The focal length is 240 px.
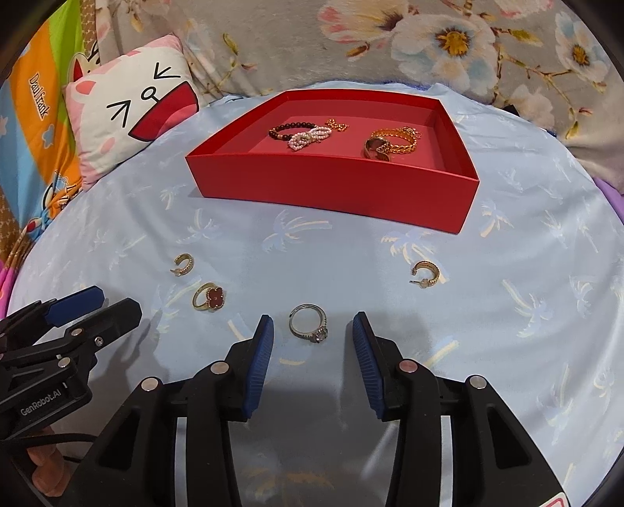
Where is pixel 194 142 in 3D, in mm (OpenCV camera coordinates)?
(-207, -208, 346)

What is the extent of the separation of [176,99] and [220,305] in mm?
542

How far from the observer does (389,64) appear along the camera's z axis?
0.353 m

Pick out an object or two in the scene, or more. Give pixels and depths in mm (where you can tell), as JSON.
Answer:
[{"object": "red tray", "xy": [332, 186], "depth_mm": 167}, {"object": "silver ring", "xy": [309, 325]}, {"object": "red clover", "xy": [210, 298], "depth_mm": 143}, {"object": "dark bead bracelet", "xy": [289, 129]}]

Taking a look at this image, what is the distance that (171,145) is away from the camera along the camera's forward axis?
37.2 centimetres

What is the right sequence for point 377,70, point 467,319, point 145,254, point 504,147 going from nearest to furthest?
point 467,319, point 145,254, point 504,147, point 377,70

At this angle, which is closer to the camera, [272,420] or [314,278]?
[272,420]

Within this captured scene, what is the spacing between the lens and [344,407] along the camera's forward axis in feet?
0.327

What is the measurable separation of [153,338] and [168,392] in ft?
0.280

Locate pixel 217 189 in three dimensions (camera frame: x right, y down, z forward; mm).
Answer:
(-90, -69, 208)

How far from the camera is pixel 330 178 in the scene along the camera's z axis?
162 millimetres

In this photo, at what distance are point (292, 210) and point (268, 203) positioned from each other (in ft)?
0.085

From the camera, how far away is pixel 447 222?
0.512 ft

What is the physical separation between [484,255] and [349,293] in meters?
0.108

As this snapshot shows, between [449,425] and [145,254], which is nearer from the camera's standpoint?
[449,425]

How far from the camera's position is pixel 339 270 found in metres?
0.152

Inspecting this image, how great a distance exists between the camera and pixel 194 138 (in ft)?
1.174

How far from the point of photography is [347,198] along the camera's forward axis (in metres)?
0.172
